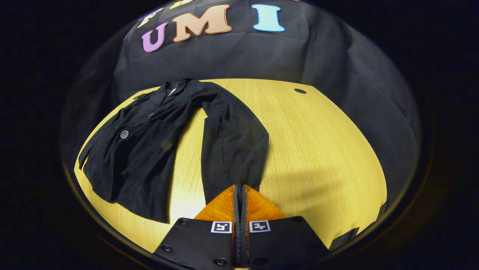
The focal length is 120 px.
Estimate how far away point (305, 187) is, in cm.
14.0
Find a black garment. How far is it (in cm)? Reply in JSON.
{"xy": [177, 99], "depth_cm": 32.2}
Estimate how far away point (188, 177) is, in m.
0.159
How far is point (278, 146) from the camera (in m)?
0.195
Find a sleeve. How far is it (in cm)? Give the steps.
Location: (235, 135)
Opposite edges: (203, 142), (268, 143)
Size in the image = √((268 - 203)² + (143 - 142)²) = 65 px
Actual size ≈ 10.3 cm
Depth = focal length · actual size / size in the image = 120 · 10.3 / 65 = 19.0 cm
